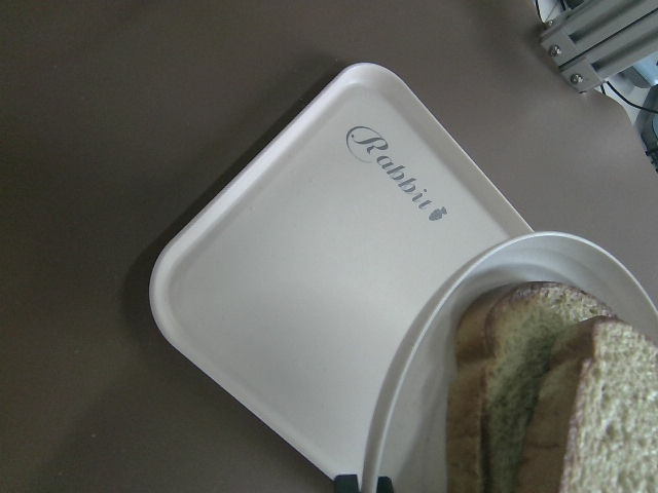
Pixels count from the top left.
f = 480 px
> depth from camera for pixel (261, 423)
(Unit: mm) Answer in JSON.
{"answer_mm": 245}
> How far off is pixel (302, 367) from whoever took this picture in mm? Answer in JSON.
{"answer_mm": 259}
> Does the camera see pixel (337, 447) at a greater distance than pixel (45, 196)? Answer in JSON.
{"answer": true}
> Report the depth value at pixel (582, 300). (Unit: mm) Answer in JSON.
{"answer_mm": 192}
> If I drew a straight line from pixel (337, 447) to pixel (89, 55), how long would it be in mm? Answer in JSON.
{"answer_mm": 242}
